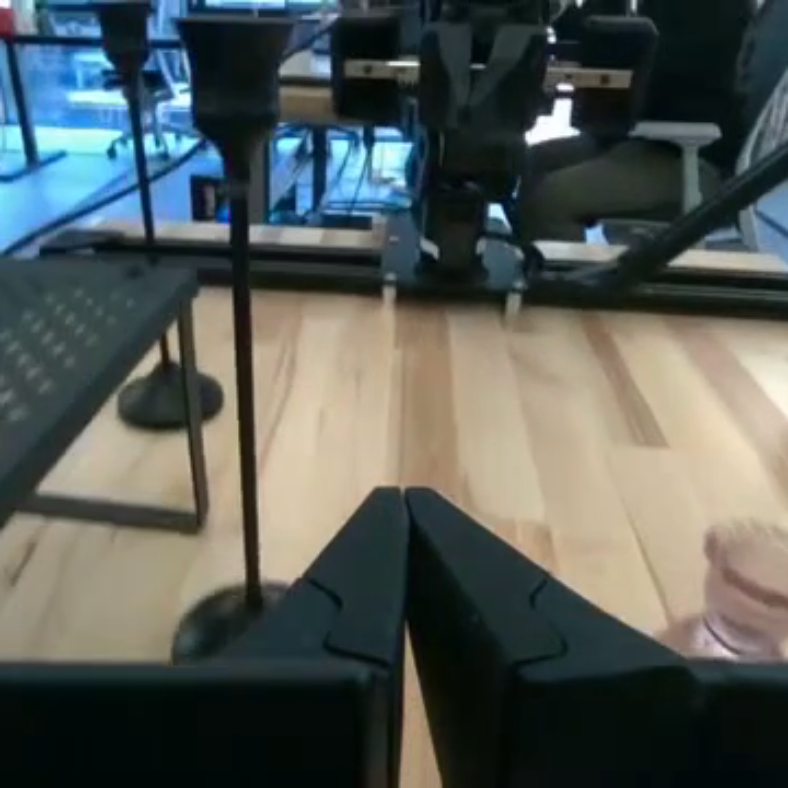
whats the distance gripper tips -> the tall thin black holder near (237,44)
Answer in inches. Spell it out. Six inches.
